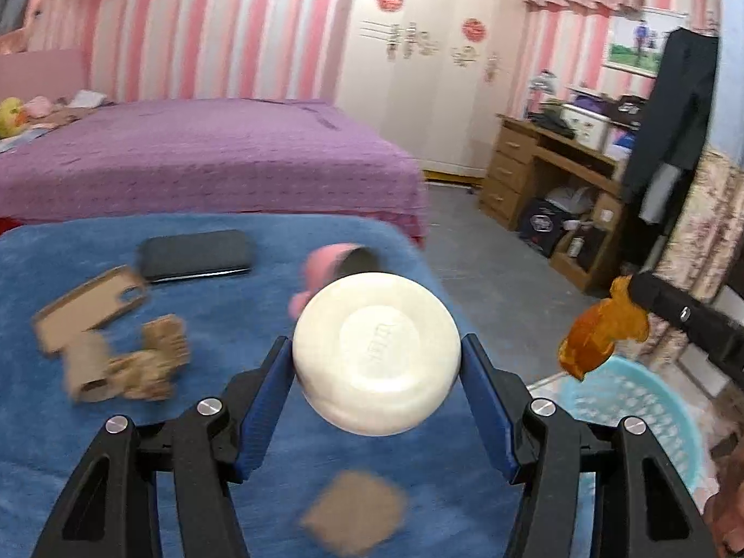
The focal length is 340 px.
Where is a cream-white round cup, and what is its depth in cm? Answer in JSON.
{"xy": [375, 351], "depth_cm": 10.0}
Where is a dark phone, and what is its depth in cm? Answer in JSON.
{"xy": [195, 255], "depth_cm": 37.1}
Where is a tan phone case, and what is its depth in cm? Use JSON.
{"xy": [91, 305], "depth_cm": 27.0}
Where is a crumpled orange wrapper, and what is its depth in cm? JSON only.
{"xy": [600, 335], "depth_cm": 14.7}
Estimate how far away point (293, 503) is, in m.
0.180
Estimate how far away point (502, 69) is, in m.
2.393
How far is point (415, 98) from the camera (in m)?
2.324
